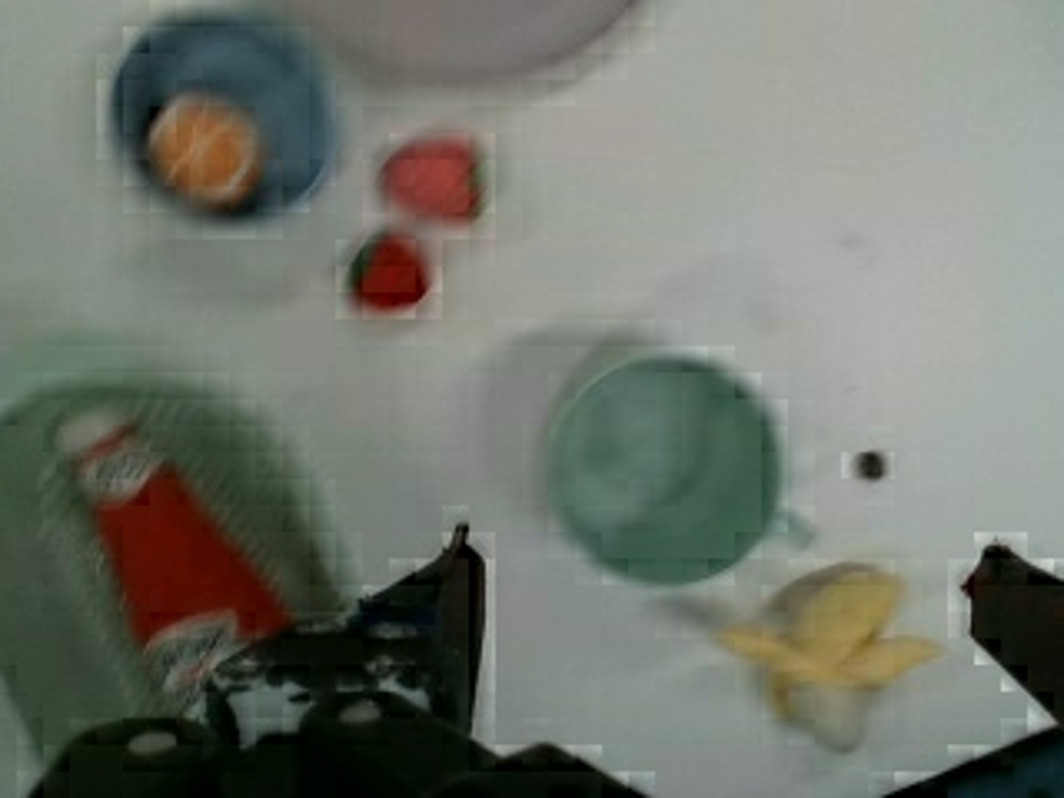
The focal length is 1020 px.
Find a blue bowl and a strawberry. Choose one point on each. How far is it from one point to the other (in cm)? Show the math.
Blue bowl: pixel (231, 58), depth ~ 52.7 cm
Strawberry: pixel (387, 274), depth ~ 54.4 cm
Offset across the image ~ 13.3 cm
Depth offset = 54.4 - 52.7 = 1.7 cm
Total distance = sqrt(offset across the image**2 + depth offset**2) = sqrt(13.3**2 + 1.7**2) = 13.4 cm
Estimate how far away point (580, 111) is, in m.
0.56
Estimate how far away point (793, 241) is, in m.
0.56
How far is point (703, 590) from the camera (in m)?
0.55
